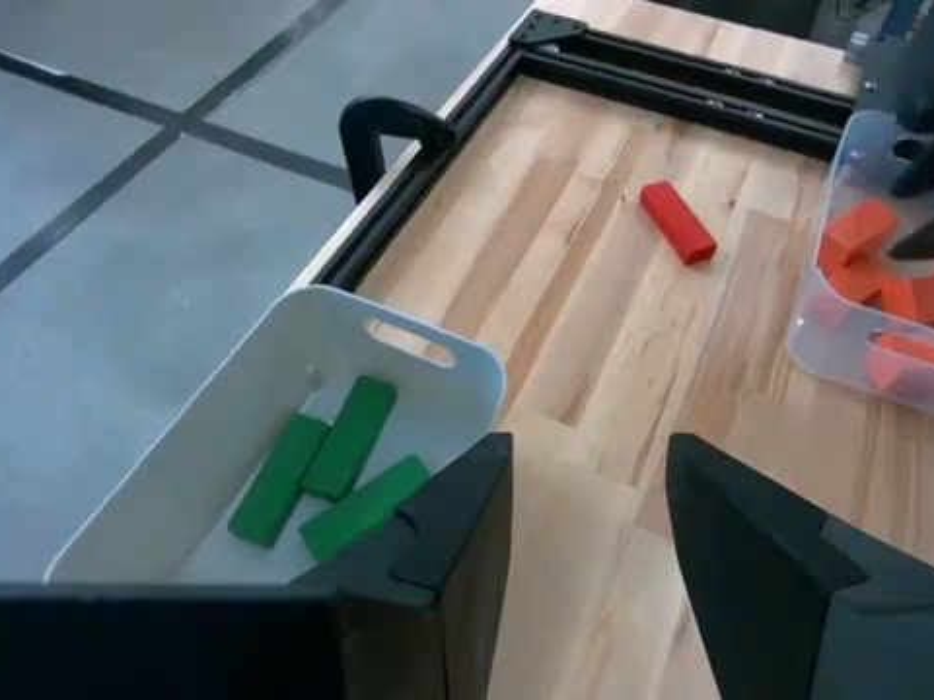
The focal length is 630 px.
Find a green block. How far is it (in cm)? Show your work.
Position in the image: (263, 512)
Edge pixels: (248, 539), (314, 418)
Apparent size = √((314 - 248)² + (539 - 418)²) = 138 px
Actual size ≈ 7.4 cm
Distance from the camera = focal length × actual size / apparent size = 630 × 7.4 / 138 = 33.8 cm
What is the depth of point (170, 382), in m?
1.35
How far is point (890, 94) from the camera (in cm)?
54.3
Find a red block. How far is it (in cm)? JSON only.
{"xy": [691, 242], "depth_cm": 46.8}
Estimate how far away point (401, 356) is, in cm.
36.7
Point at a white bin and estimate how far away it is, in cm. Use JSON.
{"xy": [156, 537], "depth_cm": 31.1}
